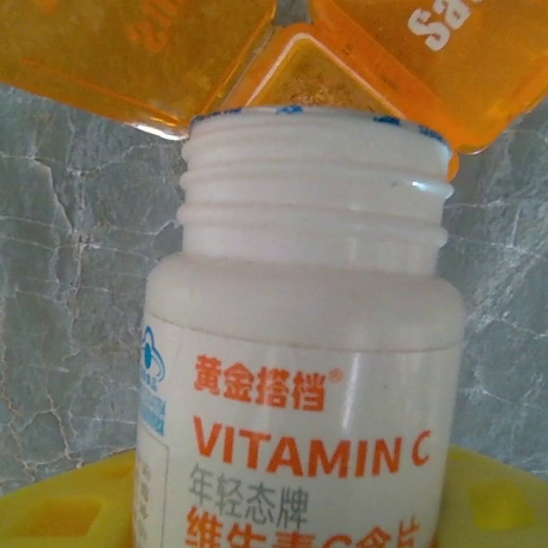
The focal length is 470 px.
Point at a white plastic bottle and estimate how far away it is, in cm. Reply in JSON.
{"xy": [305, 328], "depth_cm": 5.1}
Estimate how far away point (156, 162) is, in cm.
11.0
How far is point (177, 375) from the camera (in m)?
0.056
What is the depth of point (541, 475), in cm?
13.2
